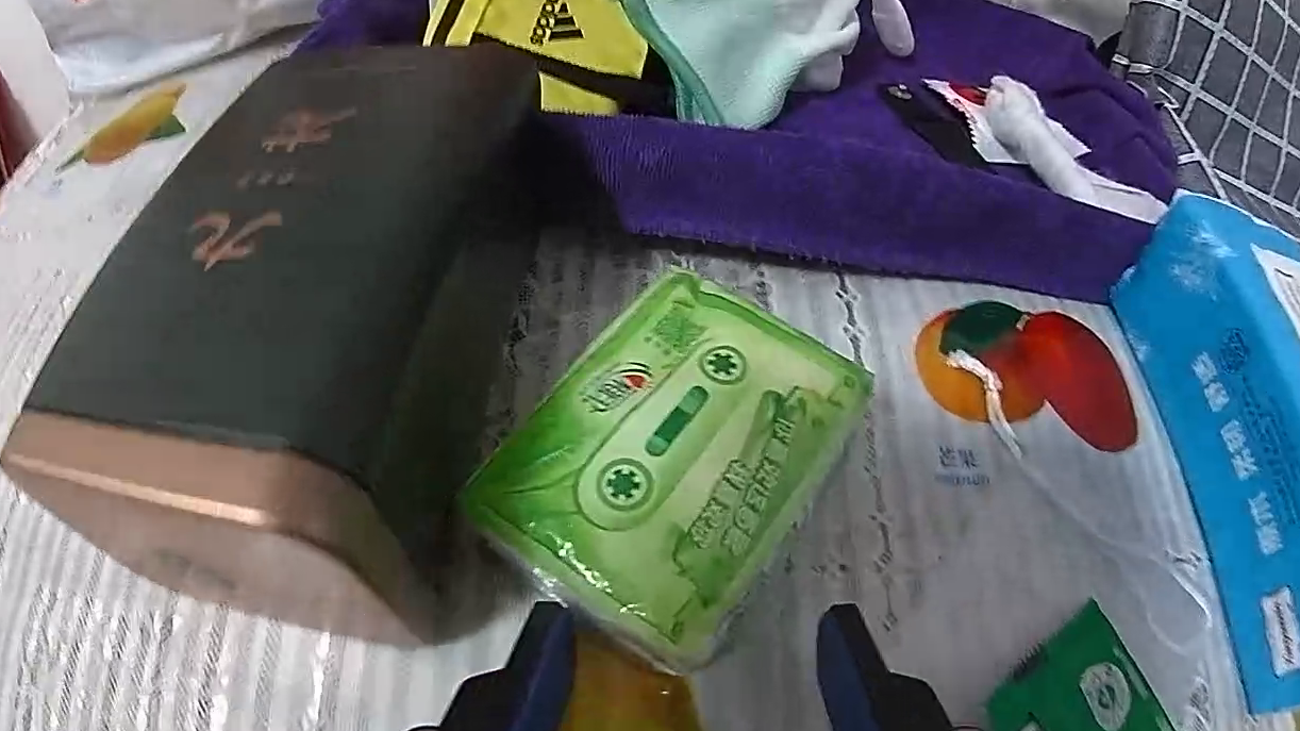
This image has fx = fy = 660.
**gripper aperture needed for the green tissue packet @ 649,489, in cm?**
5.3 cm

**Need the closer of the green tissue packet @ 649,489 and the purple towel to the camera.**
the green tissue packet

